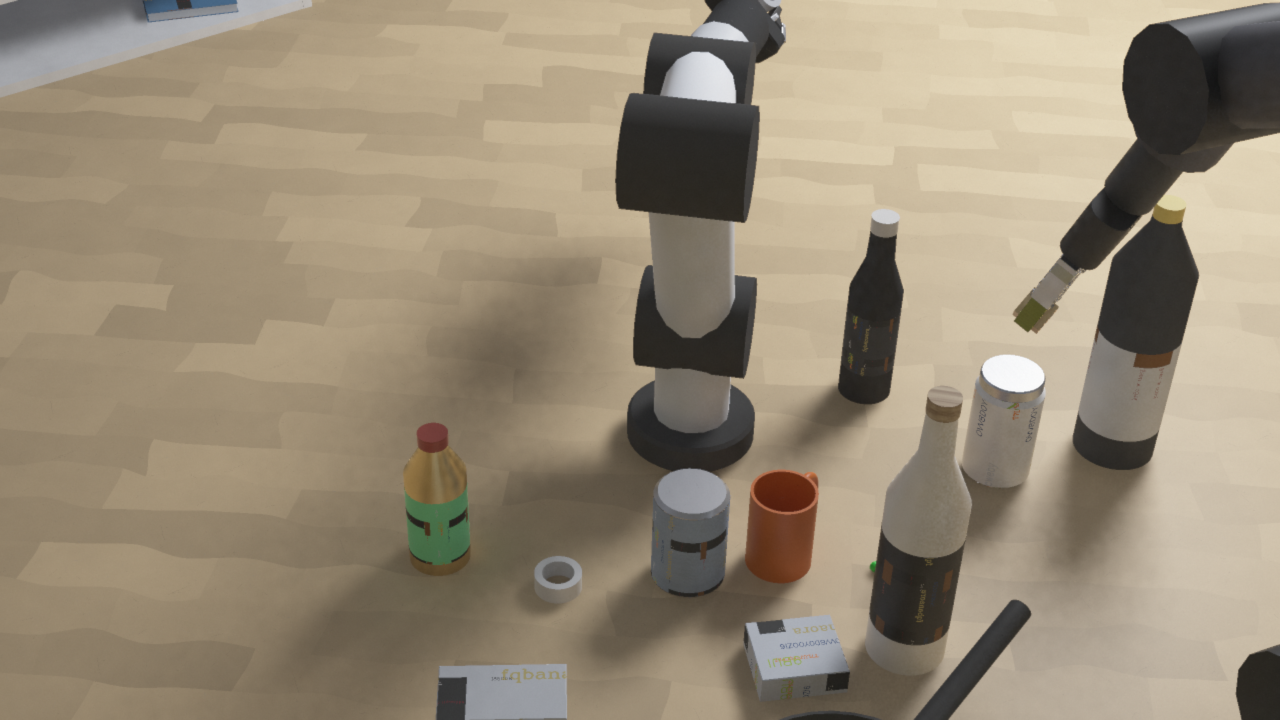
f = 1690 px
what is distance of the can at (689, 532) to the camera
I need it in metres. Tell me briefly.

Maybe 1.61 meters.

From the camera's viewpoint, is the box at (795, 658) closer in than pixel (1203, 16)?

no

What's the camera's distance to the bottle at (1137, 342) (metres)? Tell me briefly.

Approximately 1.74 meters.

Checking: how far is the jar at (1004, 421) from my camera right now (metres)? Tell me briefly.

Depth: 1.75 meters.

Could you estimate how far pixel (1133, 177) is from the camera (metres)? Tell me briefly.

Close to 1.43 meters.

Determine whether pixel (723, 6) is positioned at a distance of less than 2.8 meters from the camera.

yes

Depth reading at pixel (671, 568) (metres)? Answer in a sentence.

It's about 1.64 meters away.

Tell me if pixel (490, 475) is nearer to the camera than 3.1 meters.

yes

